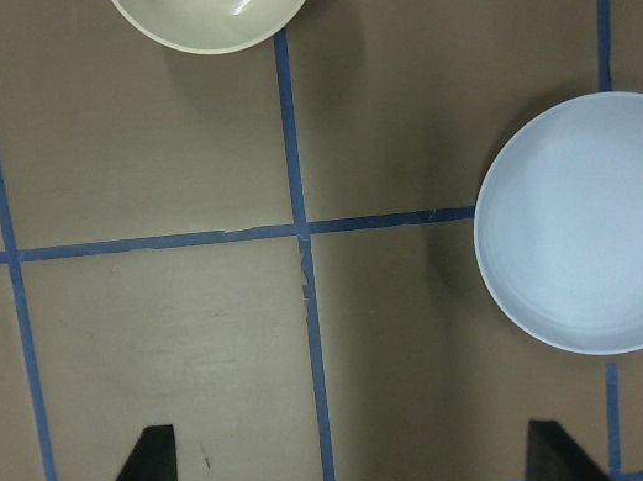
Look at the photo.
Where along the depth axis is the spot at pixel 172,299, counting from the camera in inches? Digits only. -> 18.4
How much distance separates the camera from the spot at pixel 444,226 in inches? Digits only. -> 18.1
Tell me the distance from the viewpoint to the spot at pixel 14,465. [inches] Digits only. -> 19.3
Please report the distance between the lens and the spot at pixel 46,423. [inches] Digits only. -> 19.1
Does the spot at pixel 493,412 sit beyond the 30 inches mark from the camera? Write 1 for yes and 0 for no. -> 0
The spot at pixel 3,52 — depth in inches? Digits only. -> 17.2
